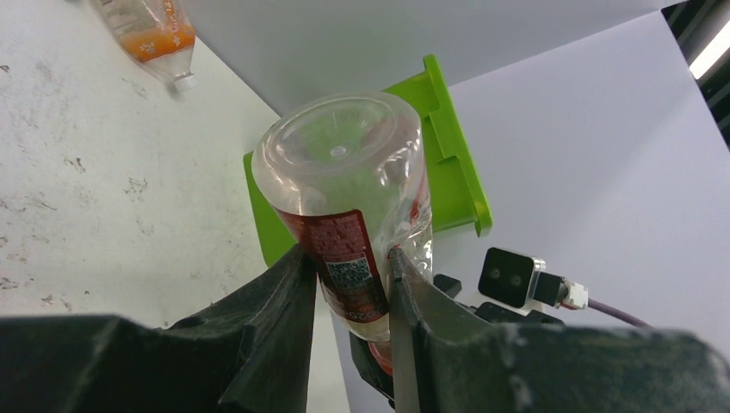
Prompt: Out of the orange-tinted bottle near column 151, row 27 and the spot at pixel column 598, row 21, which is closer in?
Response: the orange-tinted bottle near column 151, row 27

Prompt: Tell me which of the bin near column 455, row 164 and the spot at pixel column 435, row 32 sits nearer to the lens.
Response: the bin near column 455, row 164

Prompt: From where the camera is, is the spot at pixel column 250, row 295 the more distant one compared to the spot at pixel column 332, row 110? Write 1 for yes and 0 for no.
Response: 0

